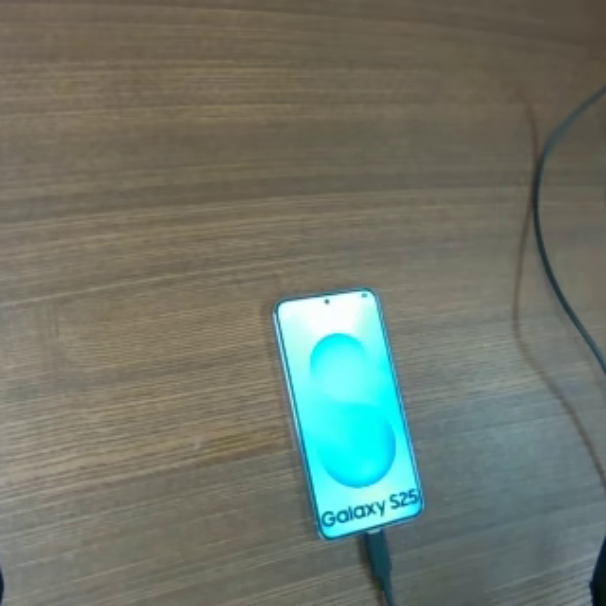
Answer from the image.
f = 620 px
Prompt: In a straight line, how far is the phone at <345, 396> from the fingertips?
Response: 0.285 metres

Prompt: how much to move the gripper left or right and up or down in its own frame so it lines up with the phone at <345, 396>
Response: 0.027 metres to the right, then 0.125 metres down

